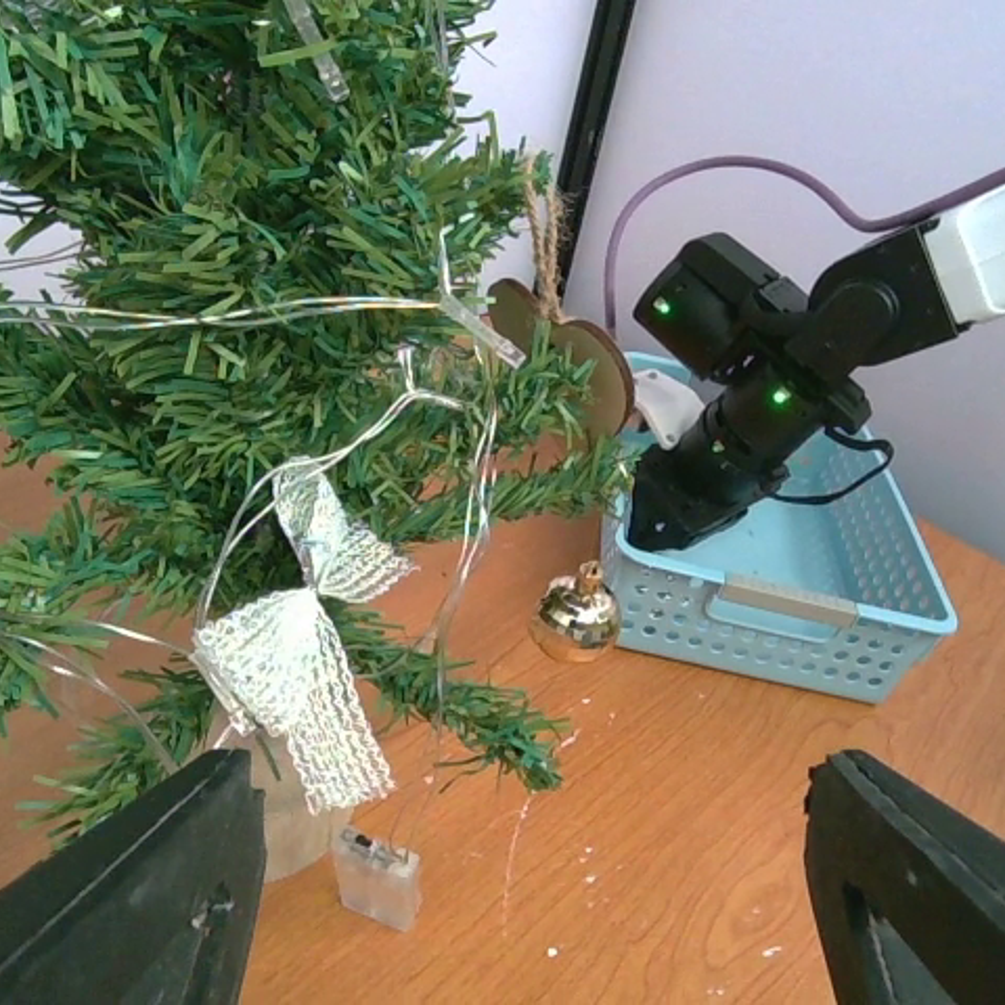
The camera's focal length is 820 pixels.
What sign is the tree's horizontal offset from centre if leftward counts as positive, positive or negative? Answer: positive
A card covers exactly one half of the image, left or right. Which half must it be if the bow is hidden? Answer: left
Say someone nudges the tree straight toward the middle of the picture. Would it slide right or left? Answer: right
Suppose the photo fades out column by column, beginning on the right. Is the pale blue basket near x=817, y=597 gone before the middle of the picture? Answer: yes
